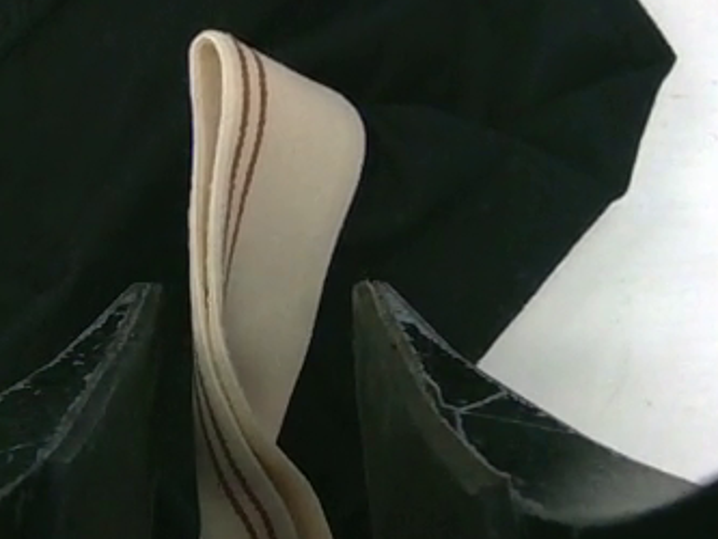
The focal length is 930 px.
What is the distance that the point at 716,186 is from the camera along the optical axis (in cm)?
19.6

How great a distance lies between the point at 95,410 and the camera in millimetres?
91

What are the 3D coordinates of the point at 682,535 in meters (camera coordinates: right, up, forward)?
(0.013, -0.011, 0.040)

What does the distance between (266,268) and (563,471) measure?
86 millimetres

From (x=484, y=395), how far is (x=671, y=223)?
10.9 centimetres

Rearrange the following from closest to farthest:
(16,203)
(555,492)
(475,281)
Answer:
(555,492), (16,203), (475,281)

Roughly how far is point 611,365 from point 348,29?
0.084m

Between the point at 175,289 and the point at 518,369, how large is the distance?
68mm

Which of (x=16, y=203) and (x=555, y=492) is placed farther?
(x=16, y=203)

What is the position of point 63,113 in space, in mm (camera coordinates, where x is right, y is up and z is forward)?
(-51, 27, 156)

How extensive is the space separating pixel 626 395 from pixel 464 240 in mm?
46

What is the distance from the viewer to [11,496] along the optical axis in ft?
0.213

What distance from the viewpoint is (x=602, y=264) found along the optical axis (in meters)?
0.189

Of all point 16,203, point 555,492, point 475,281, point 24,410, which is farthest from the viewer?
point 475,281

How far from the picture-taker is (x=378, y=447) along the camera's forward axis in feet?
0.375

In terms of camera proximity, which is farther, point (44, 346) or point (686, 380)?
point (686, 380)

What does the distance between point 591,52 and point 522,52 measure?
0.014 meters

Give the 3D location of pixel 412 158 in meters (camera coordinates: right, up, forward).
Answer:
(0.010, 0.021, 0.172)

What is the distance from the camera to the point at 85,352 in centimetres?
10.9

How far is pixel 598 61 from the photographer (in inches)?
7.20

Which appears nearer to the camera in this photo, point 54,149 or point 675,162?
point 54,149

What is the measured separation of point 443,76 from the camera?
174 millimetres

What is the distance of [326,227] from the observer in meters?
0.162
